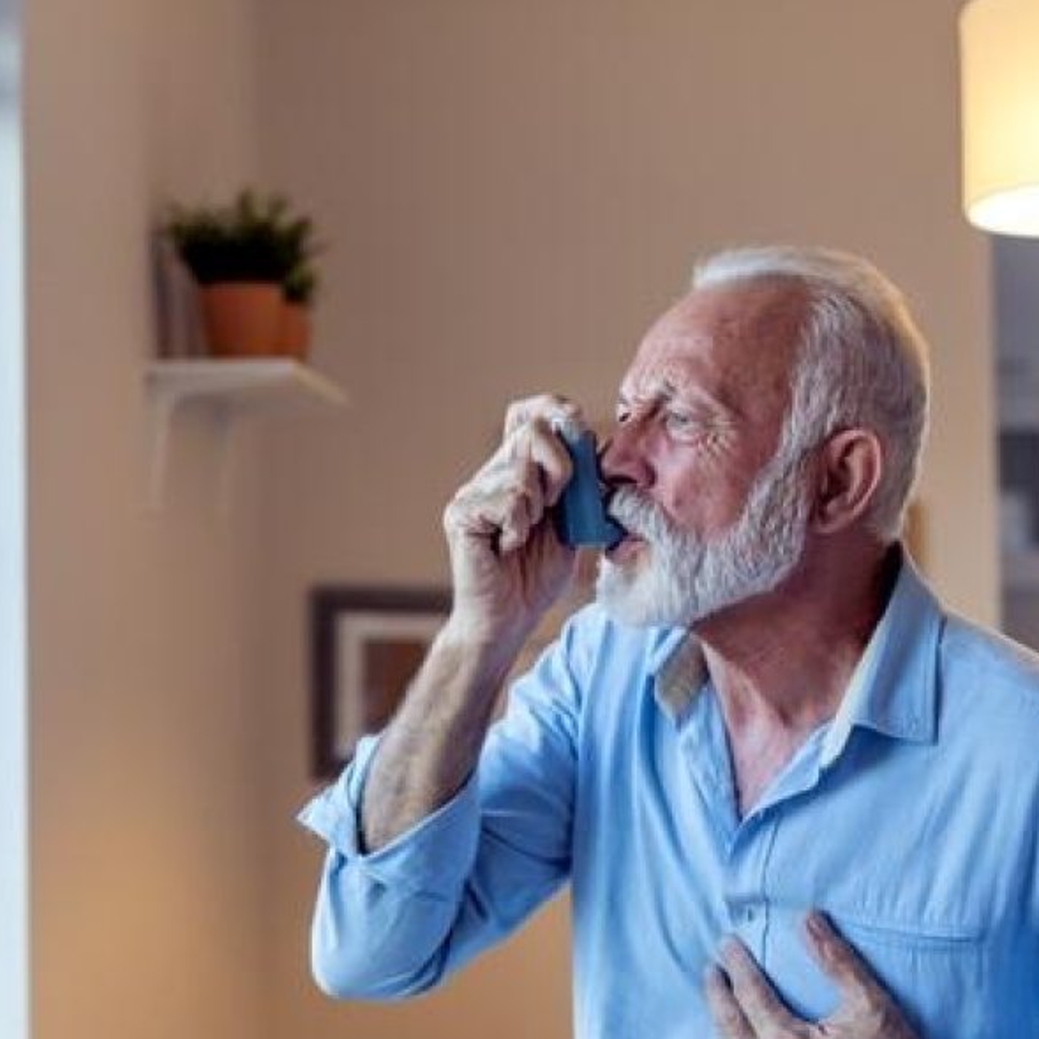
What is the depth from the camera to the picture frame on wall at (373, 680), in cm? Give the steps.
Edges: (331, 584), (331, 778)
Physical size across the view: about 30.9 cm
Size in pixels = 778 - 584 = 194 px
Focal length: about 1870 px
Distance from the camera = focal length * physical size / size in pixels = 1870 * 30.9 / 194 = 297.9 cm
